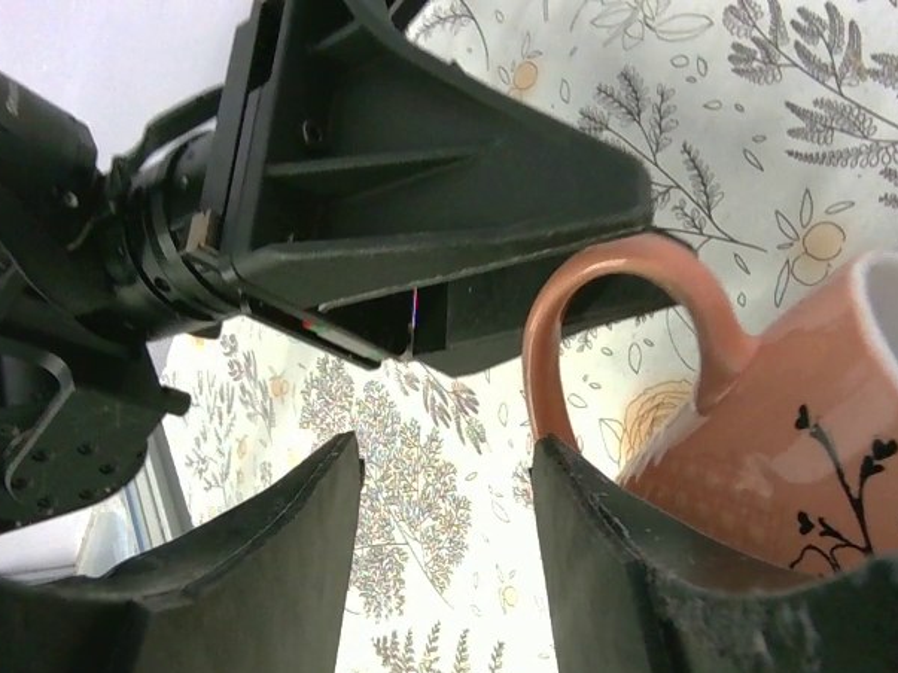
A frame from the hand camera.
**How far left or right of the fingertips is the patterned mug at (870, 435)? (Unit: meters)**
right: 0.06

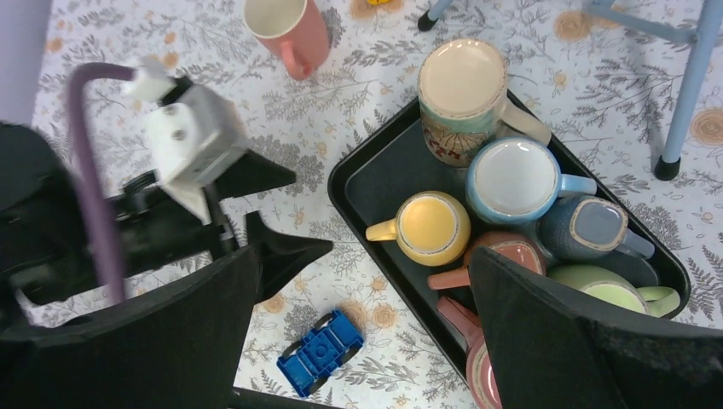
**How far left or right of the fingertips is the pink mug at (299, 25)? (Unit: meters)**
left: 0.07

